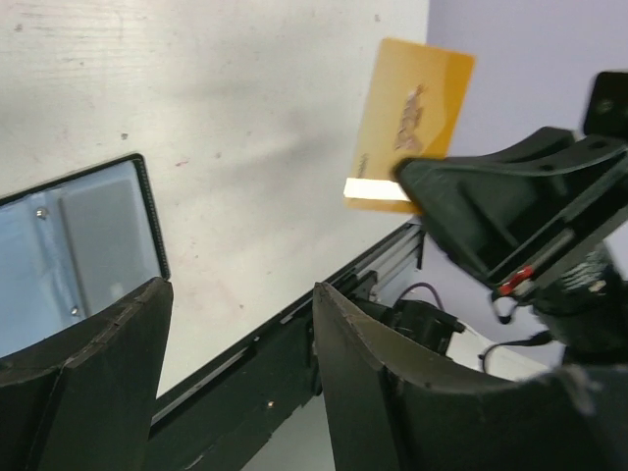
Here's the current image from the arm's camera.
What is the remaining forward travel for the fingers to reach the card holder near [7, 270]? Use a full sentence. The along-axis distance from the fingertips to the card holder near [7, 270] works out to 60 millimetres.
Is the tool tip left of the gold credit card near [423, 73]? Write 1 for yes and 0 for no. 1
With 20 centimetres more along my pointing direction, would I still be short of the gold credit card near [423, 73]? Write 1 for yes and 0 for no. 0
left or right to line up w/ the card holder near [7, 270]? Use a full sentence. The side of the gripper that the card holder near [7, 270] is on is the left.
